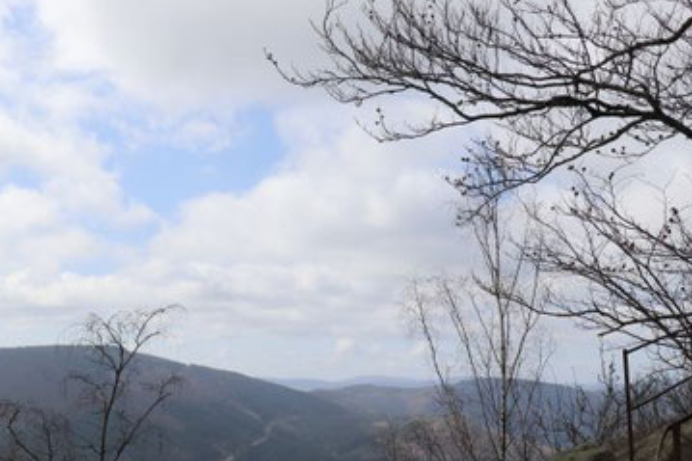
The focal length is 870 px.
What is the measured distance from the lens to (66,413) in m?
21.0

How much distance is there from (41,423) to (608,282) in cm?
1509

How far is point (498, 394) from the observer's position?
19175mm

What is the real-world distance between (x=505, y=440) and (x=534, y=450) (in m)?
3.08

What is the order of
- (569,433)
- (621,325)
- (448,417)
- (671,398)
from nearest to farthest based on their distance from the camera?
(621,325) < (671,398) < (569,433) < (448,417)

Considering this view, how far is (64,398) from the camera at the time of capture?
18349 millimetres

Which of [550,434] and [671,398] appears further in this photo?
[550,434]

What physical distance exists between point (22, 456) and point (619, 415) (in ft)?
42.0

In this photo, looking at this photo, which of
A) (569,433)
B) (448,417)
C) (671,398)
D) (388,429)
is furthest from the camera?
(388,429)

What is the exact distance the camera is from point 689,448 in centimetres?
899

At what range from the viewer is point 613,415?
1783cm

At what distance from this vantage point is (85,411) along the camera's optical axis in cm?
1943

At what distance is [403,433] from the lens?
27099mm

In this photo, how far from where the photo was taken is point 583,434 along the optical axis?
16797 mm

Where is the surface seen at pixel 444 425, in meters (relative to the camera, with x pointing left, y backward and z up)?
(-2.61, -22.93, -5.18)

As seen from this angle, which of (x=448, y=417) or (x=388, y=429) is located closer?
(x=448, y=417)

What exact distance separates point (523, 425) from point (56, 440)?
10.2 metres

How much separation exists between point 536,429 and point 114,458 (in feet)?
31.1

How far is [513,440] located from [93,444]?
926 centimetres

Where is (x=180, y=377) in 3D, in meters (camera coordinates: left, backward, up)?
(3.84, -19.88, -3.40)

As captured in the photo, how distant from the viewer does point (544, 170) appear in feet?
20.8

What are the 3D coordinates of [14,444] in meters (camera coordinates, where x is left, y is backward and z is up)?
(7.21, -18.43, -4.65)
